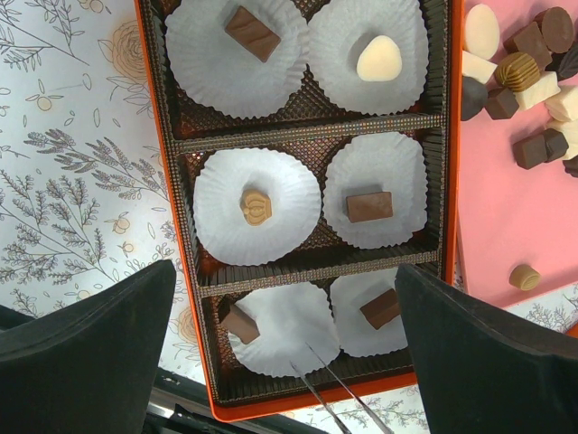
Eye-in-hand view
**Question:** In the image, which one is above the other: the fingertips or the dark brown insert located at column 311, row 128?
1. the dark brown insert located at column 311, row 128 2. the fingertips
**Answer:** 1.

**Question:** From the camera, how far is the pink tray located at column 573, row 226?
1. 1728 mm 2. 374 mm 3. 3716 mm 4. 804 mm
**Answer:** 2.

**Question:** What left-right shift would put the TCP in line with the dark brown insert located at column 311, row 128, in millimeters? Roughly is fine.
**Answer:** right by 14 mm

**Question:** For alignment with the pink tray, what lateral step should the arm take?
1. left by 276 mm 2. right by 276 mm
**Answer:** 2.

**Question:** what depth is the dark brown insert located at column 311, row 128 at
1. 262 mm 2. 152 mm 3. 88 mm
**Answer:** 1.

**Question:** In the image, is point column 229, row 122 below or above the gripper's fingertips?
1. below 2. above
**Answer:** 2.

